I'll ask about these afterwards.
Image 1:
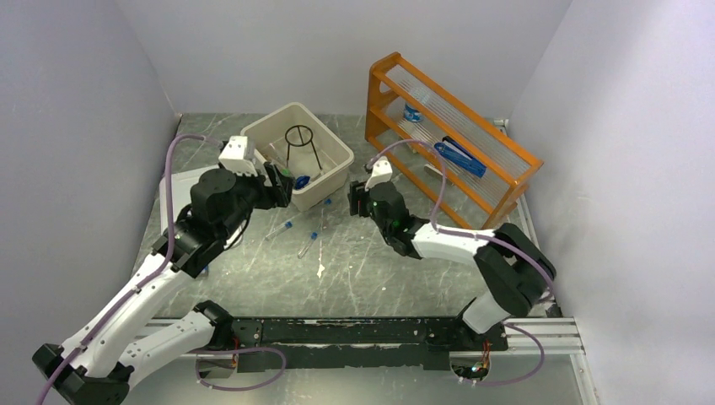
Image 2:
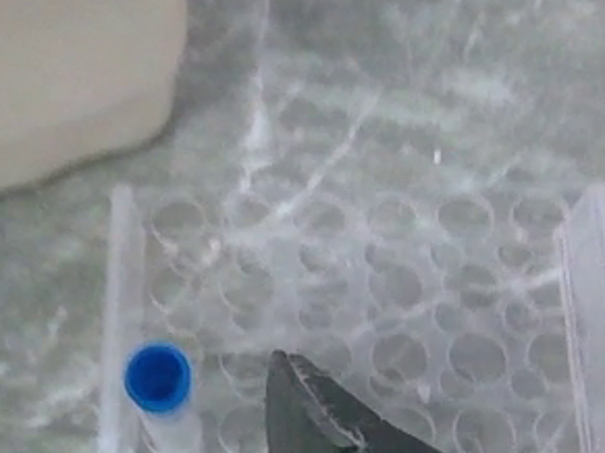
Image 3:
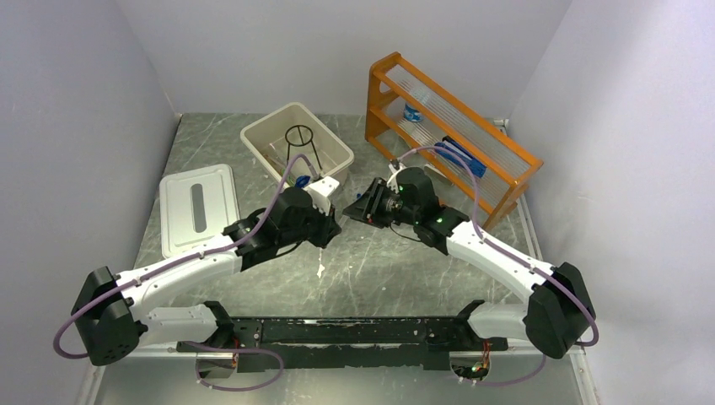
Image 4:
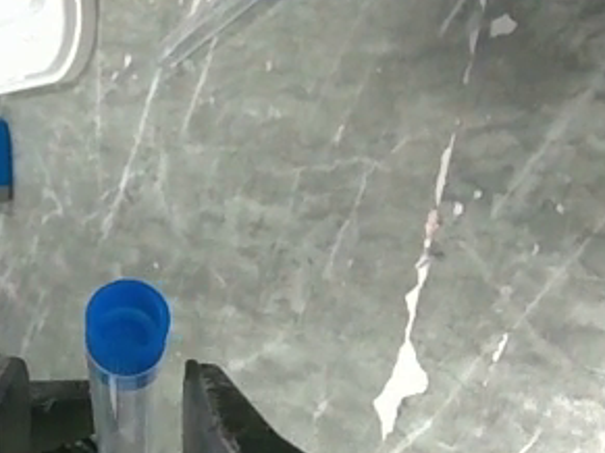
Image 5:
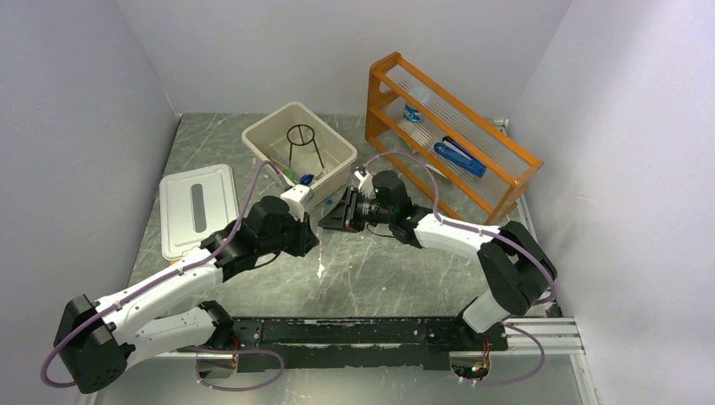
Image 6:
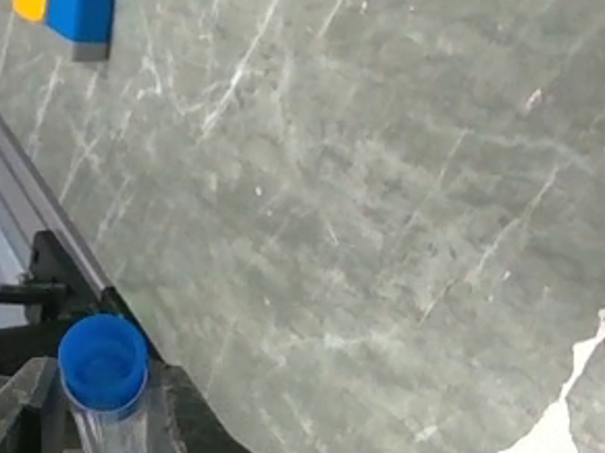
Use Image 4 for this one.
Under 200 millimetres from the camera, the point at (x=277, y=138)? No
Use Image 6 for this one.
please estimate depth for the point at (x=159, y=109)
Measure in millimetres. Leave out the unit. 428
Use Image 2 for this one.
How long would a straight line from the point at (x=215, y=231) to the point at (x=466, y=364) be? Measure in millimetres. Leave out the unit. 83
